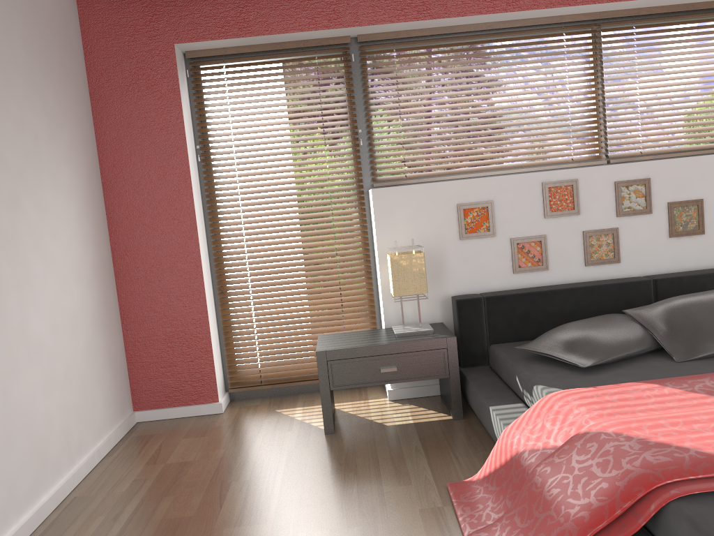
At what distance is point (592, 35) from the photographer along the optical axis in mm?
3700

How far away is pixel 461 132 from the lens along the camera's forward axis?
3745 millimetres

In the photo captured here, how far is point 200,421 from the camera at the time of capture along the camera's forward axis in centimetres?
349

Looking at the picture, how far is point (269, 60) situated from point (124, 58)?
2.66 ft

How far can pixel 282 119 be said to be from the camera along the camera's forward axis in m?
3.70

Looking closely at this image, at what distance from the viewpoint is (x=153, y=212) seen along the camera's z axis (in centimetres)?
350

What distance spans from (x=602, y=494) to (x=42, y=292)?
231 cm

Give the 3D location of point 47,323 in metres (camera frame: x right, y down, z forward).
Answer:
(-1.34, 0.24, 2.68)

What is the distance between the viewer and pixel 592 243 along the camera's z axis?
3.49 m

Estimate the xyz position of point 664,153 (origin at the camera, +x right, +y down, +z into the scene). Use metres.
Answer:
(1.87, -0.70, 3.76)

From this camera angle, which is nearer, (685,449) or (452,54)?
(685,449)

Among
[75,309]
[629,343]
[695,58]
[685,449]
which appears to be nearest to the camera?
[685,449]

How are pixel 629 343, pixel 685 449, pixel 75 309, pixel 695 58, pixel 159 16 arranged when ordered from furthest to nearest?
pixel 695 58 > pixel 159 16 > pixel 75 309 > pixel 629 343 > pixel 685 449

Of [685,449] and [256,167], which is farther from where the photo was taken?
[256,167]

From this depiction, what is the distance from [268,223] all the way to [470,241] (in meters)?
1.20

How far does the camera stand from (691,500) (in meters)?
1.52

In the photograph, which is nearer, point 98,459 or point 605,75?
point 98,459

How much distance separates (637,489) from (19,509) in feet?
7.04

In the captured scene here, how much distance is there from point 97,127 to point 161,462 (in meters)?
1.85

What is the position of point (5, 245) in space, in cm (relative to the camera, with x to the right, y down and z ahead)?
(-137, -9, 241)

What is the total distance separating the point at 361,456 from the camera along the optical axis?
9.07ft

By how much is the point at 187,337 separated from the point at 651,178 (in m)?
2.78

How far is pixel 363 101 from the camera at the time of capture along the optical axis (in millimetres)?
3680
